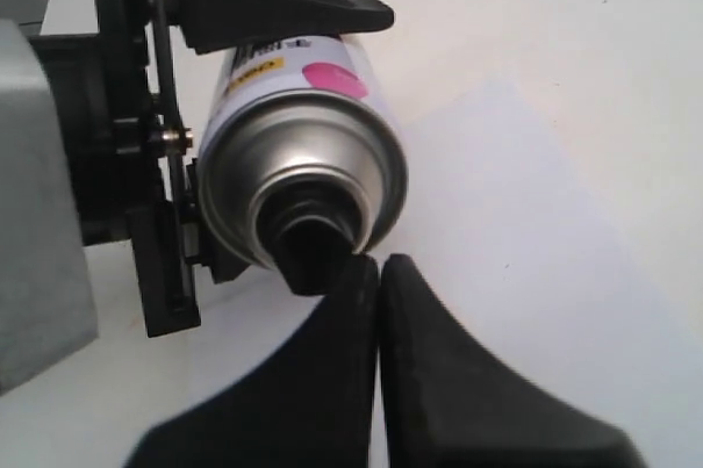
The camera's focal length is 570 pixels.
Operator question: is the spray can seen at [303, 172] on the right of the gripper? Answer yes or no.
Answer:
no
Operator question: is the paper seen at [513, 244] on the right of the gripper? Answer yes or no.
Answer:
yes
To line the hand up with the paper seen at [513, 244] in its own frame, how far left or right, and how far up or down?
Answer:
You'd move 6.7 cm right and 5.6 cm down.
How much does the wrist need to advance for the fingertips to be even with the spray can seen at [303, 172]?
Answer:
Estimated 3.5 cm.
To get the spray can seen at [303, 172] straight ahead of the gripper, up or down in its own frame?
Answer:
You'd move up.
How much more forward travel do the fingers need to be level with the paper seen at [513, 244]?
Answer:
Approx. 14.0 cm.
